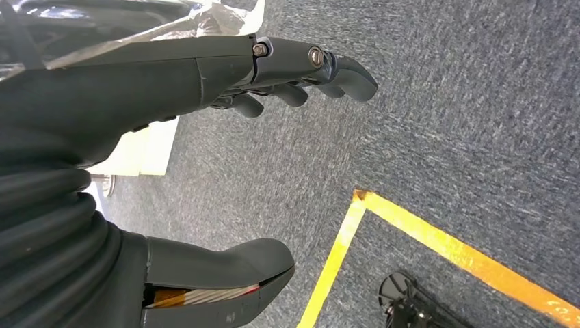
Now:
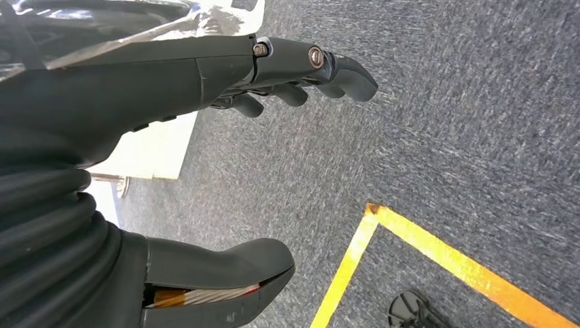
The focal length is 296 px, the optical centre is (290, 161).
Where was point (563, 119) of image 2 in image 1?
[536, 101]
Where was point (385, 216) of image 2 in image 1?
[372, 202]
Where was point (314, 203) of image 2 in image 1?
[303, 193]
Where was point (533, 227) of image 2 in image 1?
[511, 205]
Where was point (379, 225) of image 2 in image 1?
[366, 210]
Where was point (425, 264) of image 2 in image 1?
[412, 246]
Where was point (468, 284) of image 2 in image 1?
[453, 262]
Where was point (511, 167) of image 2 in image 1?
[490, 148]
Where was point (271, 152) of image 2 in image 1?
[258, 144]
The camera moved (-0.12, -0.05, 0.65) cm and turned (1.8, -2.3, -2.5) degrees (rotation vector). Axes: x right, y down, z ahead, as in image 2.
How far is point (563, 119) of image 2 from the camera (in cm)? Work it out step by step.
Same point in image 1: (536, 101)
Lens distortion: small
Corrected for the turn = (536, 101) rotated by (-1.8, 2.3, 2.5) degrees = (558, 120)
Disparity in x = 558 - 563 = -5 px, too small to triangulate
Depth by eye ≈ 42.9 cm
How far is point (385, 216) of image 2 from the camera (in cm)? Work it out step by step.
Same point in image 1: (372, 202)
Lens distortion: small
Corrected for the turn = (372, 202) rotated by (-1.8, 2.3, 2.5) degrees = (383, 216)
Disparity in x = 383 - 385 = -2 px, too small to triangulate
Depth by eye ≈ 60.0 cm
